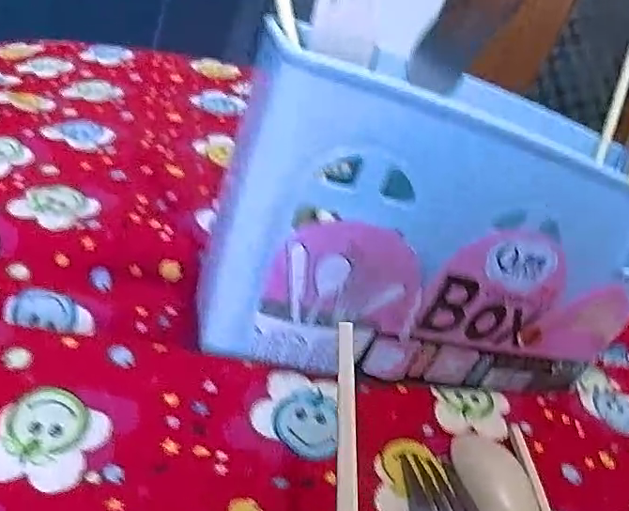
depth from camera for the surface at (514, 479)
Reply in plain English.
The depth is 18.7 cm.
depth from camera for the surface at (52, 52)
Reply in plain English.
The depth is 40.2 cm.
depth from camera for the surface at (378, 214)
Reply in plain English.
The depth is 18.2 cm.
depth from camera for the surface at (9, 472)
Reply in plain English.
The depth is 14.0 cm.
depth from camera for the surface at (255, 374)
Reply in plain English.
The depth is 20.0 cm.
